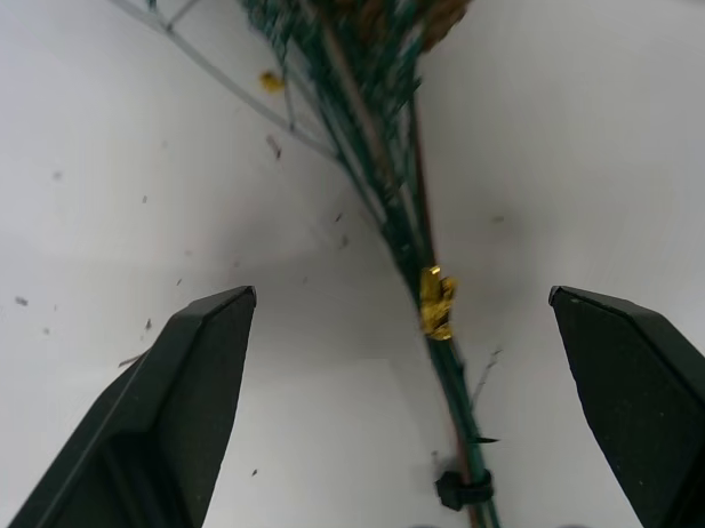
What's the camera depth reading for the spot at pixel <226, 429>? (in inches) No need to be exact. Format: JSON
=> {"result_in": 3}
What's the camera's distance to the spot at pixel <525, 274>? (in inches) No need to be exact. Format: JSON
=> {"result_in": 5}
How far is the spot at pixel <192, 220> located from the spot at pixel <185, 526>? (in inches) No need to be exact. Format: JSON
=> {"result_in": 3}
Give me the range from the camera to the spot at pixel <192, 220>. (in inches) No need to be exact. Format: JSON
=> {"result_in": 5}
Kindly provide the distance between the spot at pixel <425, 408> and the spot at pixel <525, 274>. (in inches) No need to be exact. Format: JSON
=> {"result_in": 2}
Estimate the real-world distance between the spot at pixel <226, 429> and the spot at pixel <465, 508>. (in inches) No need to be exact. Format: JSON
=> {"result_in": 3}
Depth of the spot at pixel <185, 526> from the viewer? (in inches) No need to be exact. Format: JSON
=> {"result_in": 3}
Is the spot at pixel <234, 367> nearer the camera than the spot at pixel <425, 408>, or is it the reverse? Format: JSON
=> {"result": "spot at pixel <234, 367>"}
